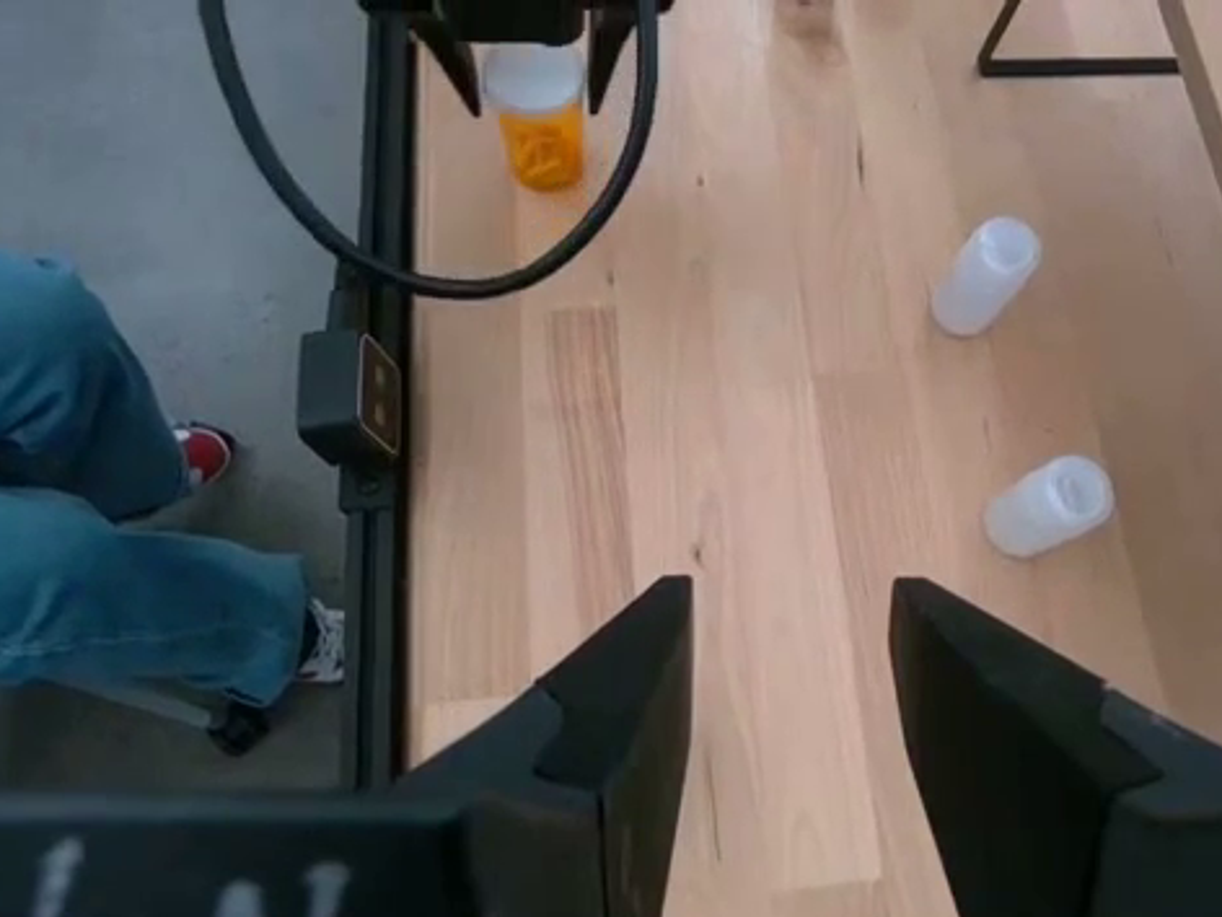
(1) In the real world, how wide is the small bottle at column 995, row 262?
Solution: Just about 3.1 cm.
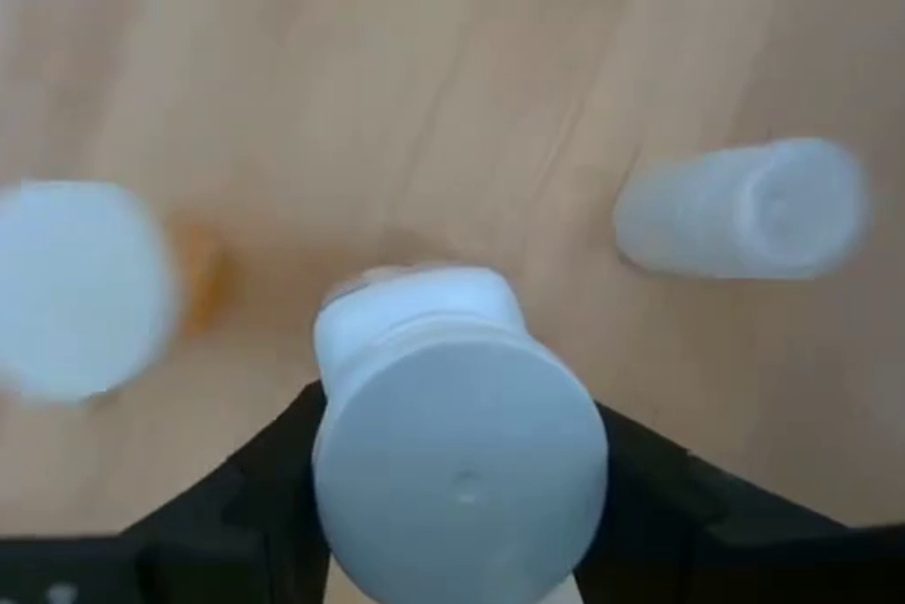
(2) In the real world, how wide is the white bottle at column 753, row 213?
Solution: Just about 3.1 cm.
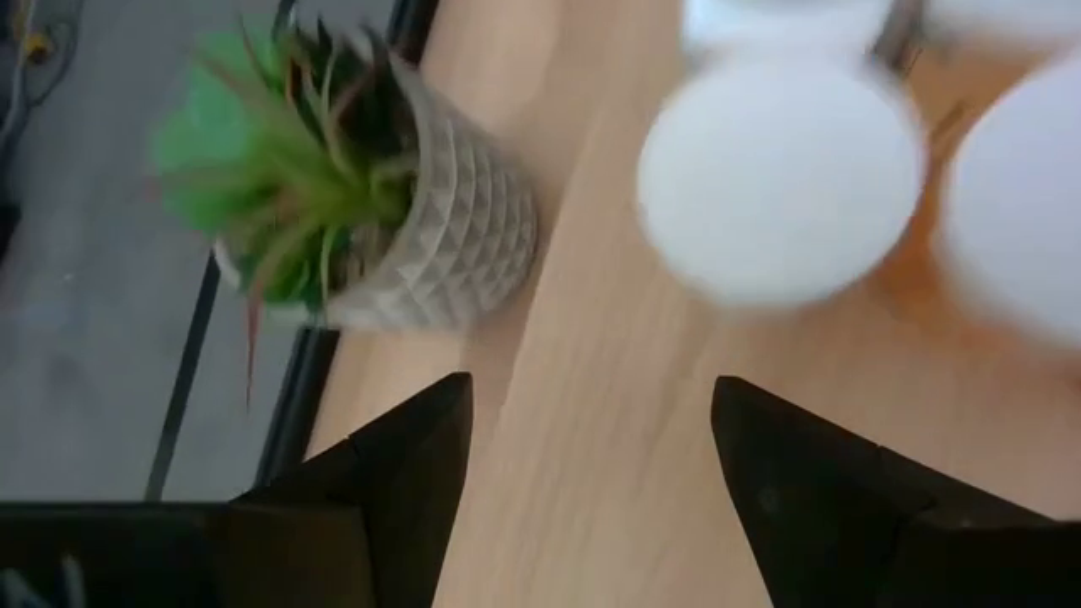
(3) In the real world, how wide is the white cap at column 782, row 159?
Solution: Just about 4.4 cm.
